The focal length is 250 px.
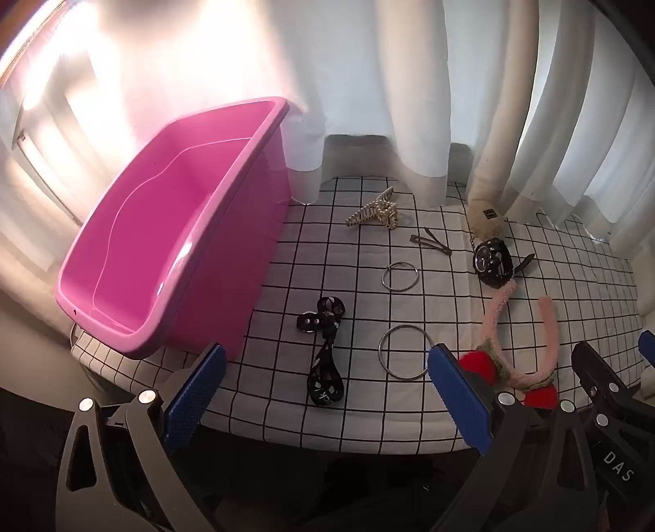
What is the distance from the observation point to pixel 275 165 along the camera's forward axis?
32.9 cm

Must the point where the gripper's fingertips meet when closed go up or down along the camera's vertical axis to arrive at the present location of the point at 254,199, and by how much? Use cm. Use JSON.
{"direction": "up", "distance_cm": 12.2}

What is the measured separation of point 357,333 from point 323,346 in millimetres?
47

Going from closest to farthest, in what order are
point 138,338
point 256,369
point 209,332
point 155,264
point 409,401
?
1. point 138,338
2. point 209,332
3. point 409,401
4. point 256,369
5. point 155,264

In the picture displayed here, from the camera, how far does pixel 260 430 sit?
0.851 ft

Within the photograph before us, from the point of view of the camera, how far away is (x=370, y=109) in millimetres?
340

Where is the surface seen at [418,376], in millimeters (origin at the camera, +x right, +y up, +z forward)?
(113, -128, 277)

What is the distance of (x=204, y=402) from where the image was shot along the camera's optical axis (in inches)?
3.30

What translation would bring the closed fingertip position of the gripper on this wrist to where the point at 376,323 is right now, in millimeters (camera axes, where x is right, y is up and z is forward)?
(64, -31, 187)

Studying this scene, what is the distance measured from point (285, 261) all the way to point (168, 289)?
23.3 cm

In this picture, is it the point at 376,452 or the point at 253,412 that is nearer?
the point at 376,452

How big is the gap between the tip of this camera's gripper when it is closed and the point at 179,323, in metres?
0.13

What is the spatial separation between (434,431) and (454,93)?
47.7 cm

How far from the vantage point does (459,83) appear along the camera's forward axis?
260 mm

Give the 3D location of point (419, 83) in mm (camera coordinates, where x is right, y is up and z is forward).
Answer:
(111, 228, 224)

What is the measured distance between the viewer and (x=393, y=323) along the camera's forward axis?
31.5 centimetres

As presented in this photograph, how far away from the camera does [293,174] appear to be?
0.39 m

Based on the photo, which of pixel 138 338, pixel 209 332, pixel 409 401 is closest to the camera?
pixel 138 338

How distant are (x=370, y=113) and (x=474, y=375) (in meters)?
0.40

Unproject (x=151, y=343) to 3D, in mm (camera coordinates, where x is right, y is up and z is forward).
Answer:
(-120, -49, 136)

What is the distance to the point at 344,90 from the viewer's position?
31.7 cm

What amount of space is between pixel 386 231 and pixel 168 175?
0.39 m

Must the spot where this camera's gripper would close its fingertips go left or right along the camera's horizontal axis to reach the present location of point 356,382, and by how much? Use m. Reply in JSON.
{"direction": "right", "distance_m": 0.036}

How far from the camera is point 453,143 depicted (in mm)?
360

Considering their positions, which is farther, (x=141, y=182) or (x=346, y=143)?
(x=346, y=143)

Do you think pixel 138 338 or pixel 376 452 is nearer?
pixel 138 338

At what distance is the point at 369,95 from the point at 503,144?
216 mm
